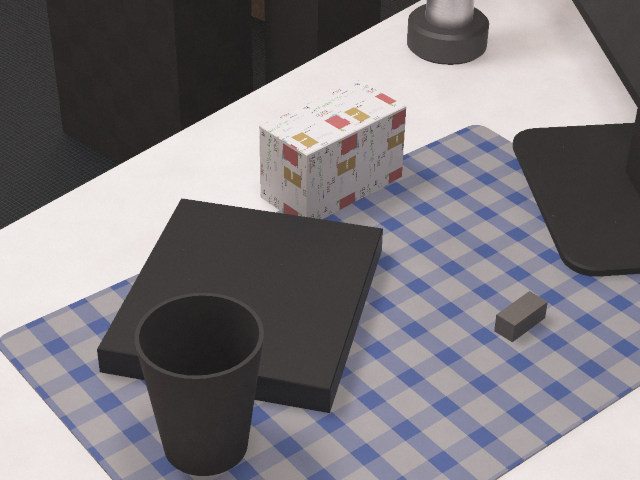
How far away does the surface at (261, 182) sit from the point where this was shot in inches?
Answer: 44.0
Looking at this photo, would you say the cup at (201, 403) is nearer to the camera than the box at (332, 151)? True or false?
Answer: true
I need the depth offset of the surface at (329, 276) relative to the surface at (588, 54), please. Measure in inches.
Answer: -13.8
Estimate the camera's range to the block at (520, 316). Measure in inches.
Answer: 38.5
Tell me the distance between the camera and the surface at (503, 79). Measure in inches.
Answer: 51.5
